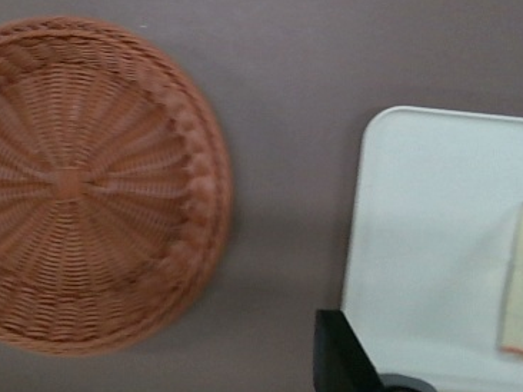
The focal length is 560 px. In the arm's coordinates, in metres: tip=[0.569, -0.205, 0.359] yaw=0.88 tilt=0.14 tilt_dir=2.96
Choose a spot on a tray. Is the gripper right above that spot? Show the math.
Tray: at (422, 262)
Spot straight below the gripper: (206, 184)
Offset right in the image ≈ 0.196 m
Offset up in the image ≈ -0.079 m
Image right, in the arm's axes = (cos(yaw), sin(yaw)) = (cos(0.88), sin(0.88)) = (0.637, 0.771)
Image up, in the arm's axes = (-sin(yaw), cos(yaw)) = (-0.771, 0.637)
Move = offset right * image right + offset up * image up = 0.196 * (0.637, 0.771) + (-0.079) * (-0.771, 0.637) = (0.186, 0.101) m
New position = tip + move = (0.569, -0.205) + (0.186, 0.101) = (0.755, -0.104) m
Length of the move = sqrt(0.186^2 + 0.101^2) = 0.212 m
Lined up (within 0.02 m)? 0.212 >= 0.02, so no
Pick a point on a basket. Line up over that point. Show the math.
Basket: at (66, 182)
Spot straight below the gripper: (206, 184)
Offset right in the image ≈ -0.131 m
Offset up in the image ≈ 0.000 m
Image right, in the arm's axes = (cos(yaw), sin(yaw)) = (cos(0.88), sin(0.88)) = (0.637, 0.771)
Image up, in the arm's axes = (-sin(yaw), cos(yaw)) = (-0.771, 0.637)
Move = offset right * image right + offset up * image up = -0.131 * (0.637, 0.771) + 0.000 * (-0.771, 0.637) = (-0.083, -0.101) m
New position = tip + move = (0.569, -0.205) + (-0.083, -0.101) = (0.486, -0.306) m
Length of the move = sqrt((-0.083)^2 + (-0.101)^2) = 0.131 m
Lined up to begin with (within 0.02 m)? 0.131 >= 0.02, so no
